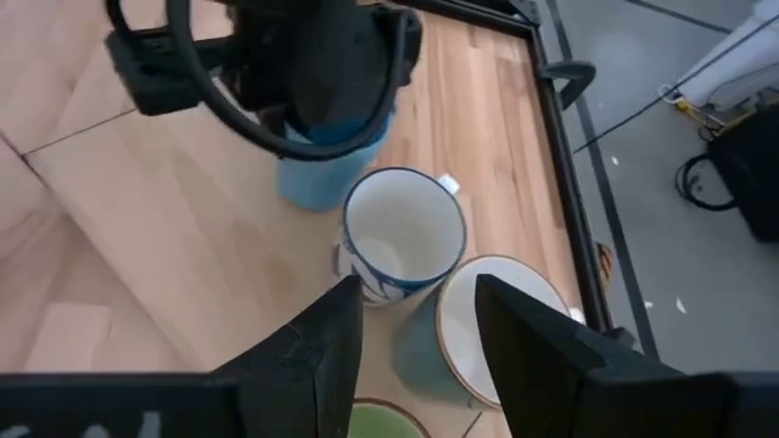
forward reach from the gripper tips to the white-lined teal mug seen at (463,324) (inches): 4
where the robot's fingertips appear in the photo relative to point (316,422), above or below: above
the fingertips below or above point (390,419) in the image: above
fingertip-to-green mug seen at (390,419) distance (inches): 6
